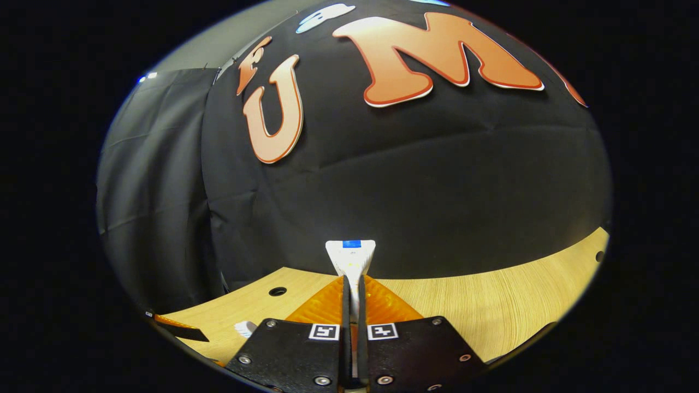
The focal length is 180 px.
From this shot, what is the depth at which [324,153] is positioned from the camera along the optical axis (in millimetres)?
319

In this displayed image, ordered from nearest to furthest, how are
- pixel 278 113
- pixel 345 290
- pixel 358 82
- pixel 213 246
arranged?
1. pixel 345 290
2. pixel 358 82
3. pixel 278 113
4. pixel 213 246

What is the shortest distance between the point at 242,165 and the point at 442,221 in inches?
22.97

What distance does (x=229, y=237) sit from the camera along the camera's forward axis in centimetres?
52.6

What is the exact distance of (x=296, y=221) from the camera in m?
0.419

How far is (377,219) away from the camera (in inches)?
12.06

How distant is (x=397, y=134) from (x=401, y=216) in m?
0.151

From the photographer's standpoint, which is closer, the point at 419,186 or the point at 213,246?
the point at 419,186

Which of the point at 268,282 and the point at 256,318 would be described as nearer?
the point at 256,318

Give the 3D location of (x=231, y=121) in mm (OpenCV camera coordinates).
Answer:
(-445, -336, 471)

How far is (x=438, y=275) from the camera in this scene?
0.278 metres

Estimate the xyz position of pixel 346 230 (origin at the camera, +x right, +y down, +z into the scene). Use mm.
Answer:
(-10, 67, 349)

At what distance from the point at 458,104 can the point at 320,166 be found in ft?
0.906

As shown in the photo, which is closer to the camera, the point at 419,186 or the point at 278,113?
the point at 419,186

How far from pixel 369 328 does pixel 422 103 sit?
290mm

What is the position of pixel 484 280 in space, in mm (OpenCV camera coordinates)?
(247, 166, 220)

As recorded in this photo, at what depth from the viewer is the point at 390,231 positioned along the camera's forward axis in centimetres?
30.0

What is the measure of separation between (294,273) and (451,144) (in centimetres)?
54.5

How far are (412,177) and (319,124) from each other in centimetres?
20.6

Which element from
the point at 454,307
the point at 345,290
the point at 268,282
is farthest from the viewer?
the point at 268,282

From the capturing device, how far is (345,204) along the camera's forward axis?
0.330m

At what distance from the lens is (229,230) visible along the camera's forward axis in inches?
20.60

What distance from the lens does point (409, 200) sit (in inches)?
10.51
